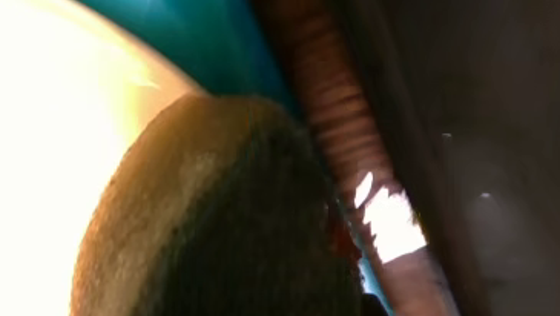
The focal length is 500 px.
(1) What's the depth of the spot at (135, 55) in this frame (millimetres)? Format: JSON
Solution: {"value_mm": 95}
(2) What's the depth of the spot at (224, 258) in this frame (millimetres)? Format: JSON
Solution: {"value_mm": 74}
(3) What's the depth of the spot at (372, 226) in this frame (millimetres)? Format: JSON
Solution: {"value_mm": 119}
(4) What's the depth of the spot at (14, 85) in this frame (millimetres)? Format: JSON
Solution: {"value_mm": 97}
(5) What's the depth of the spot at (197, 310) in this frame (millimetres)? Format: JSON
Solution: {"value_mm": 73}
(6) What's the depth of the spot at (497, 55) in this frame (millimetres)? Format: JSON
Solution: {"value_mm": 102}
